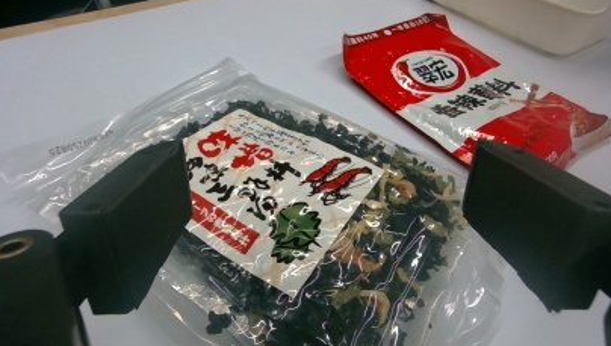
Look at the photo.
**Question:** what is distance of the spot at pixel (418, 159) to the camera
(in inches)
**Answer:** 8.8

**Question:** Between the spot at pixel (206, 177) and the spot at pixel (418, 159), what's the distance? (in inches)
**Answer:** 5.5

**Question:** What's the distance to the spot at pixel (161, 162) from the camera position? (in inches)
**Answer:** 3.2

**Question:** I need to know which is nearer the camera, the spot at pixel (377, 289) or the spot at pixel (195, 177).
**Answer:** spot at pixel (377, 289)

